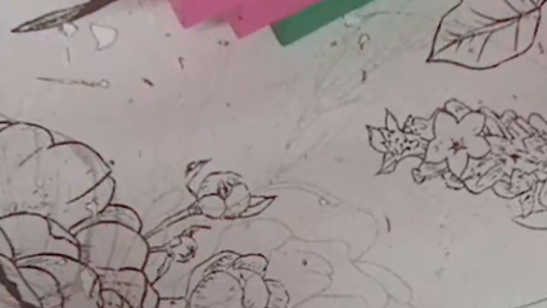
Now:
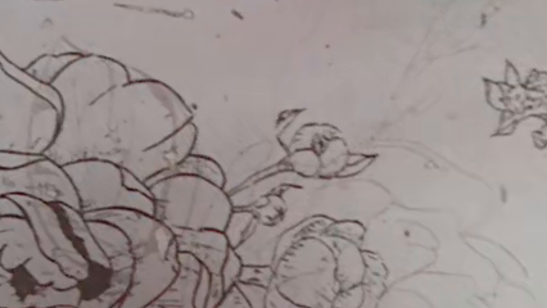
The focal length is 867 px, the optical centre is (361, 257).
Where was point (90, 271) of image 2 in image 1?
out of view
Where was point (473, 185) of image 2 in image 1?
[361, 218]
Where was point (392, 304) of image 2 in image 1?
out of view
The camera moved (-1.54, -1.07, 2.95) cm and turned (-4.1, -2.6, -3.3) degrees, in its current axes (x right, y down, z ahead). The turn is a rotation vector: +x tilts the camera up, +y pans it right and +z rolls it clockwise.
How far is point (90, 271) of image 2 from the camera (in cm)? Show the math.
Match in image 1: out of view, so can't triangulate
Depth by eye ~ 19.7 cm
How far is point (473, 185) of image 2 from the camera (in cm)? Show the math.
Match in image 1: (361, 218)
Lens distortion: small
Without the rotation = (361, 218) rotated by (4.1, 2.6, 3.3) degrees = (405, 157)
Shift in x = 405 - 473 = -68 px
Pixels from centre = 405 - 361 = 44 px
Depth = (focal length * move right - pixels from centre * move ahead) / shift = (867 * (-1.54) - 44 * 2.95) / (-68) = (-1335.18 - 129.8) / (-68) = -1464.98 / (-68) = 21.5 cm
